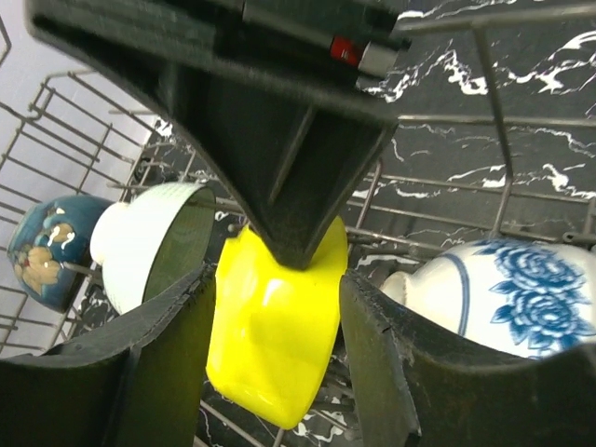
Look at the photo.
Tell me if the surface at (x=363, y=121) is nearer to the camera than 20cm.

yep

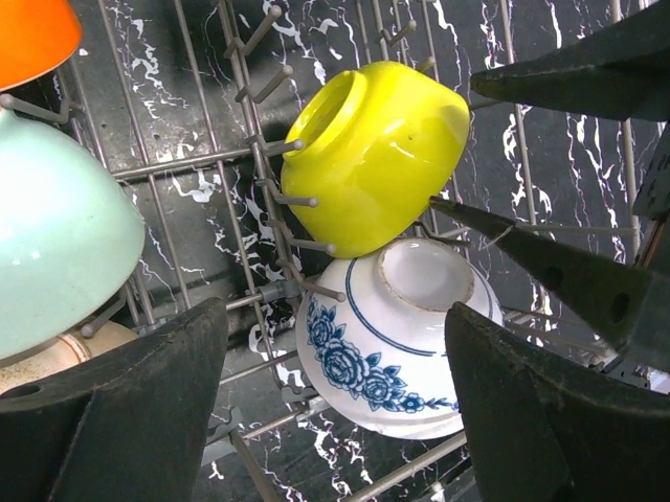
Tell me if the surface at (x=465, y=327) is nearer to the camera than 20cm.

yep

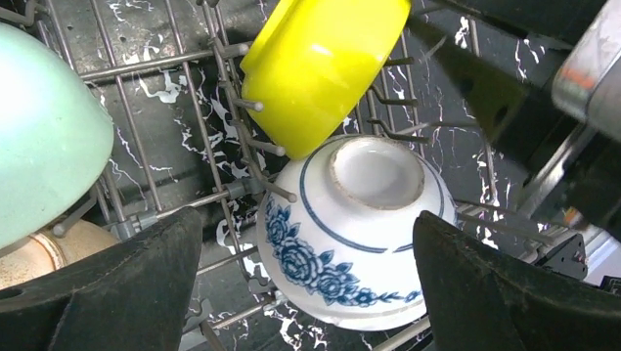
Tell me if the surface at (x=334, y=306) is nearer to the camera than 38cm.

yep

